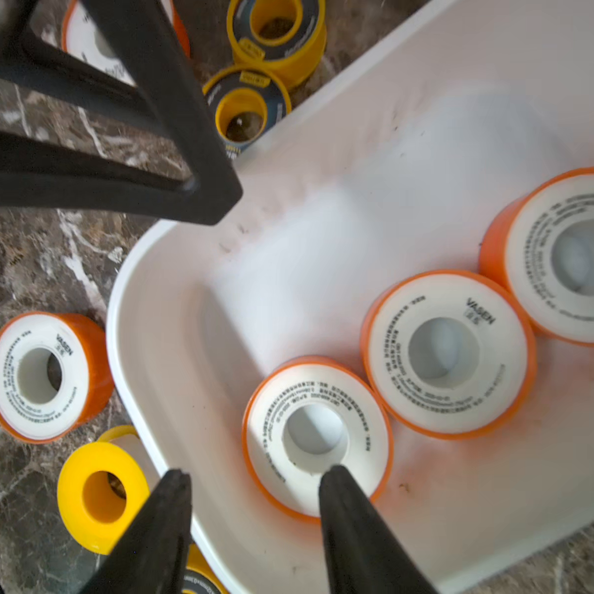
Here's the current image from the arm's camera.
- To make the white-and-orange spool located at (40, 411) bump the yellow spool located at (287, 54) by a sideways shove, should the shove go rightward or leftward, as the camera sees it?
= rightward
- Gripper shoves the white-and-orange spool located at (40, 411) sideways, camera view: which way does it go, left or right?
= left
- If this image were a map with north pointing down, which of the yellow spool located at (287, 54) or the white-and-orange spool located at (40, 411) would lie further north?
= the white-and-orange spool
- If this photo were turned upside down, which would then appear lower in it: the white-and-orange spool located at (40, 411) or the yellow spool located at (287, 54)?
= the yellow spool
